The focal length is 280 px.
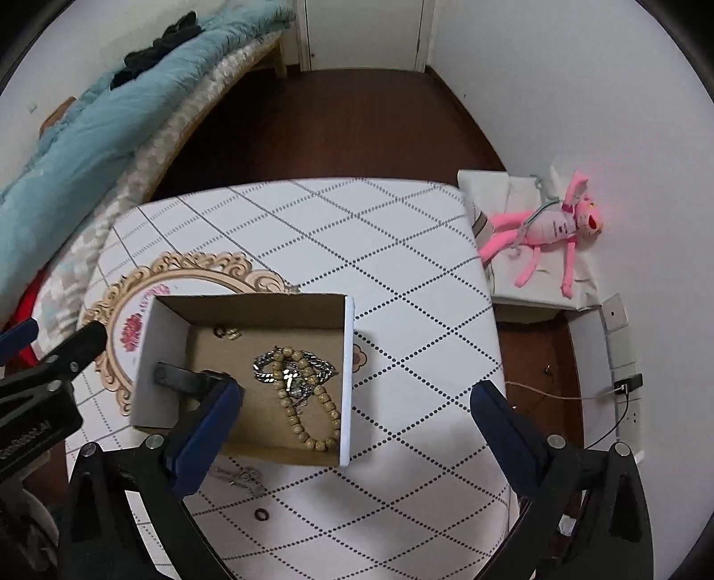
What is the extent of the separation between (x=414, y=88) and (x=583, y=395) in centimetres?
185.4

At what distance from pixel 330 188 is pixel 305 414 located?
26.9 cm

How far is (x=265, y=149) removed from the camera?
1041 mm

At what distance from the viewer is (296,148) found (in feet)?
3.411

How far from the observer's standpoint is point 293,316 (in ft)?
0.763

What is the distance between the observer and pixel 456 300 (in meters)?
0.272

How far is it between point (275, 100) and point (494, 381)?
1752mm

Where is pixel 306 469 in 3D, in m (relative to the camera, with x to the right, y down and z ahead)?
(-0.043, 0.146, 0.208)

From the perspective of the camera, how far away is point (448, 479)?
0.663 feet

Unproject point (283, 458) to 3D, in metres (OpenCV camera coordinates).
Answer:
(-0.048, 0.105, 0.159)

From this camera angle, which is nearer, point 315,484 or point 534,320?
point 315,484

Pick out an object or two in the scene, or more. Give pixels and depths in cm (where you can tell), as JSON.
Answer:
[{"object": "black ring", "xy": [262, 514]}, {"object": "white table", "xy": [357, 222], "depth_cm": 31.2}, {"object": "open cardboard box", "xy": [348, 379], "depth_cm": 17.3}, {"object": "wooden bead bracelet", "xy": [308, 415]}, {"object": "pink plush toy", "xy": [549, 232], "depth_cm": 55.5}, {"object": "silver chain bracelet", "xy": [267, 370]}]

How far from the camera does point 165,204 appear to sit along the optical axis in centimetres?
33.5

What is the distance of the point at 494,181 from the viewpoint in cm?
66.8

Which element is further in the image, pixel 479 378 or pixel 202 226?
pixel 202 226

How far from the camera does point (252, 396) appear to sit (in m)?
0.232

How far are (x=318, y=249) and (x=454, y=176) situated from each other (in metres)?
0.942

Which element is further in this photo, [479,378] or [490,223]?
[490,223]
